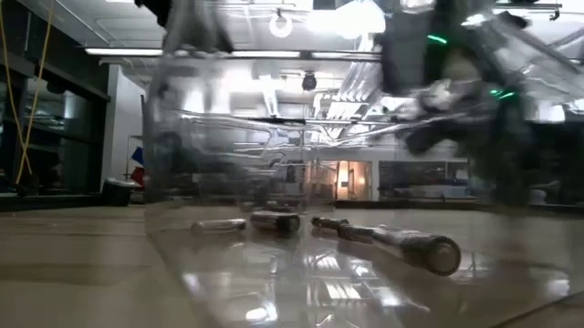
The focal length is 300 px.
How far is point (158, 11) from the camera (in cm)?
43.9
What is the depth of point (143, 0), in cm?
43.9
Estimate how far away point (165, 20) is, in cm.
46.4
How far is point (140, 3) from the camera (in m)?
0.453
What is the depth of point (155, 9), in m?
0.441
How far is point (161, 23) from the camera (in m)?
0.461
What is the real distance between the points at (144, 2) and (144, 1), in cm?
0.2
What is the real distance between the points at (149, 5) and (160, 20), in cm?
2.4
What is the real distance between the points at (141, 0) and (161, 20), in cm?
3.5
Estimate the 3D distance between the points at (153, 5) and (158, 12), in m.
0.011
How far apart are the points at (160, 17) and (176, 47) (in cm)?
9.0
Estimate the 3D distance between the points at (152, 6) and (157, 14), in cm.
1.1
